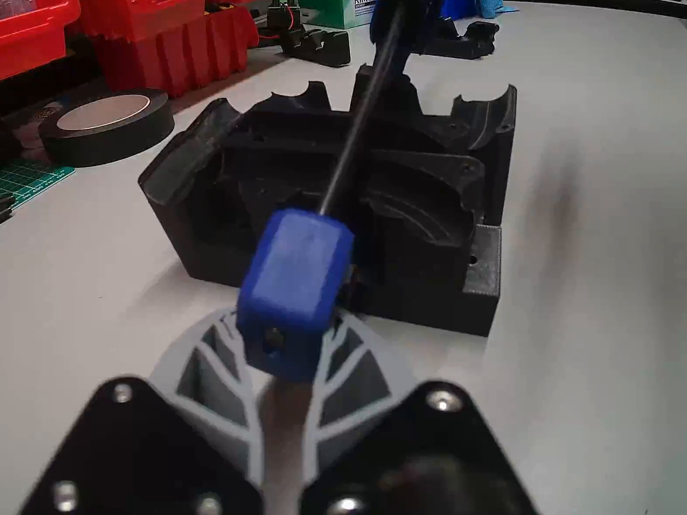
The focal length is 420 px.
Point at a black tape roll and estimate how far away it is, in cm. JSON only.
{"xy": [114, 127], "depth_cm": 31.3}
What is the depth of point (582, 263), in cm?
17.4
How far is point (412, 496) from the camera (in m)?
0.054
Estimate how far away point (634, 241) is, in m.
0.180
